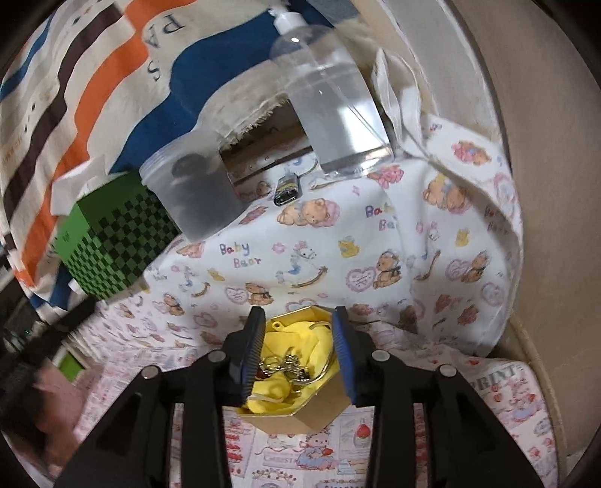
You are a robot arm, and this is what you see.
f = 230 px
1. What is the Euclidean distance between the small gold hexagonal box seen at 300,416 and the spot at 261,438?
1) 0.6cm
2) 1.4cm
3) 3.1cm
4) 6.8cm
4)
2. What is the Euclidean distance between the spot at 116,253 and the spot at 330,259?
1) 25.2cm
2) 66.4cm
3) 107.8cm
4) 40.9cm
1)
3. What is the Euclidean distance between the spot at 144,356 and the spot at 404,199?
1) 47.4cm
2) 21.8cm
1)
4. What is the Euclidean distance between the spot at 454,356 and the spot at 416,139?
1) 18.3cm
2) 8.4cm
1)
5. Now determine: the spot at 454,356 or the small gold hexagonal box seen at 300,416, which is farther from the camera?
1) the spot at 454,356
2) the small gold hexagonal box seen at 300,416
1)
